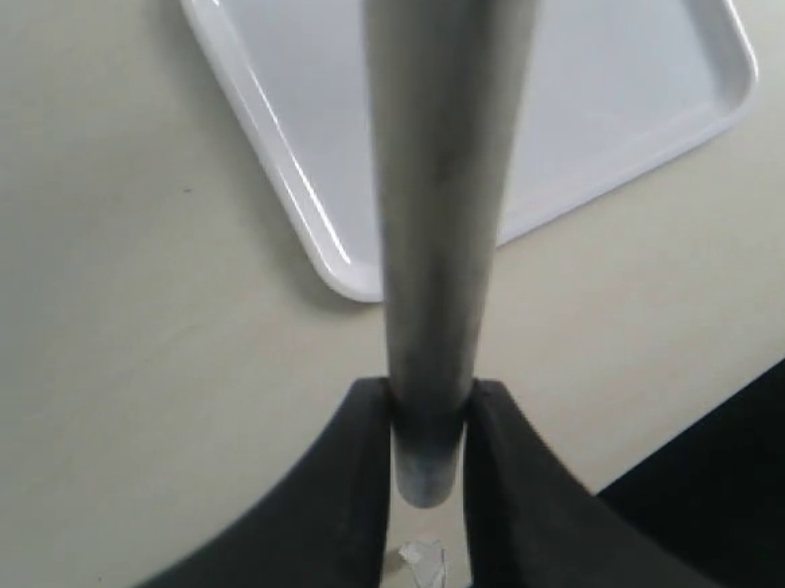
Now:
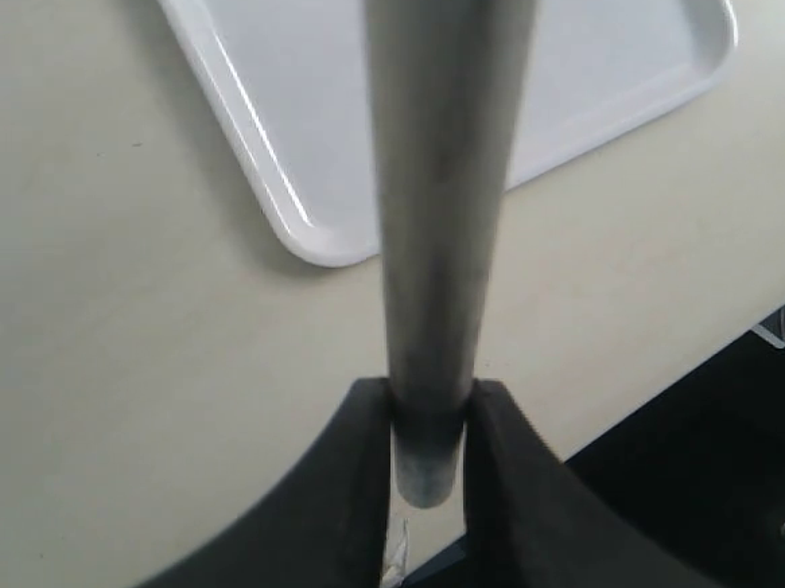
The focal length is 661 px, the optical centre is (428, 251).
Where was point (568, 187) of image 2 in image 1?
[596, 223]
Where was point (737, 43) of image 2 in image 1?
[758, 81]
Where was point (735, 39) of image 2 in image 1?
[757, 77]
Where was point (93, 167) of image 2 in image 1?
[150, 213]
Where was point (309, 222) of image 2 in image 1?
[348, 261]
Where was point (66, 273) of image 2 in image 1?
[125, 312]
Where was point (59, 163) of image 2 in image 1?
[120, 210]
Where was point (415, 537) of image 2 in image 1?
[454, 567]
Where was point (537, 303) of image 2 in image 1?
[568, 336]
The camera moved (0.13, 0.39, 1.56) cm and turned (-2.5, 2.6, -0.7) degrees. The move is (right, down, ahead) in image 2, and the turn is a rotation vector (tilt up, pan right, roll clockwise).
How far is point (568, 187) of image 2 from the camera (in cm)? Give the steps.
Same point in image 1: (596, 223)
Lens distortion: small
With the camera's turn undone = (596, 223) rotated by (2.5, -2.6, 0.7) degrees = (565, 196)
Parallax in y = 196 − 187 = 9 px, too small to triangulate
Depth ≈ 34.6 cm
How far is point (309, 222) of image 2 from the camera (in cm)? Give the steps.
Same point in image 1: (348, 261)
Lens distortion: small
With the camera's turn undone = (348, 261) rotated by (2.5, -2.6, 0.7) degrees = (317, 231)
Parallax in y = 231 − 222 = 9 px, too small to triangulate
Depth ≈ 32.0 cm
